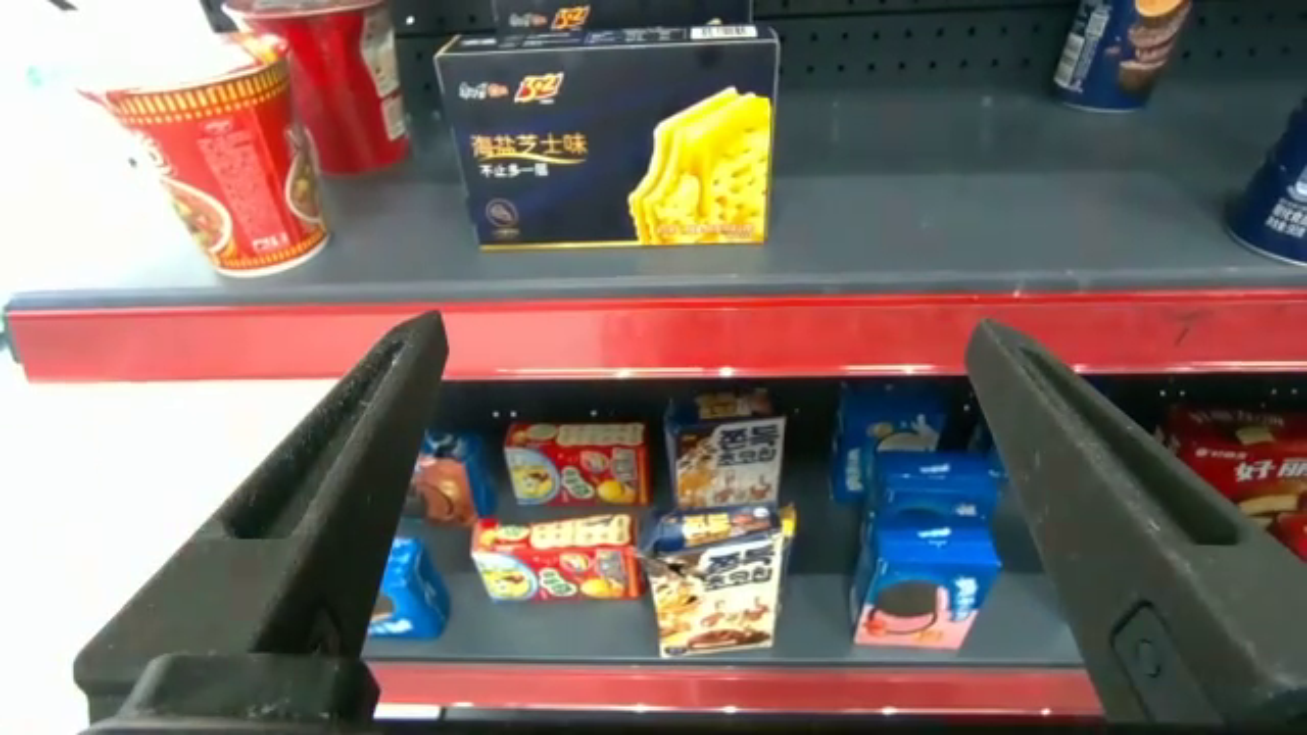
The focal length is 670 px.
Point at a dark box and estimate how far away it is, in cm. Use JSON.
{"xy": [605, 139], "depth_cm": 34.5}
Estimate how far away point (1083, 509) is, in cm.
8.9
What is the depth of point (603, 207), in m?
0.369
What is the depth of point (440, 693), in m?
0.658
